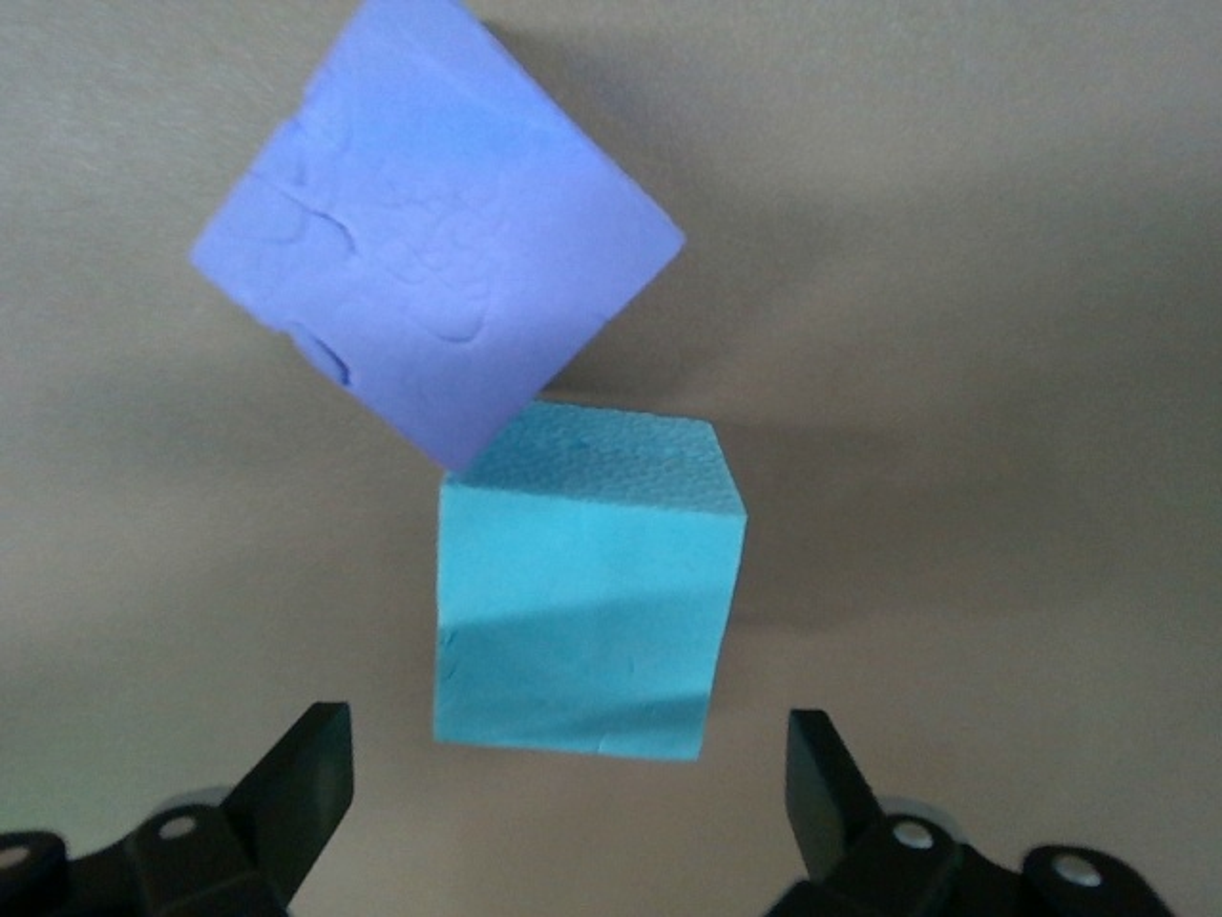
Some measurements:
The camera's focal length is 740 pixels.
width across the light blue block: 5.6 centimeters
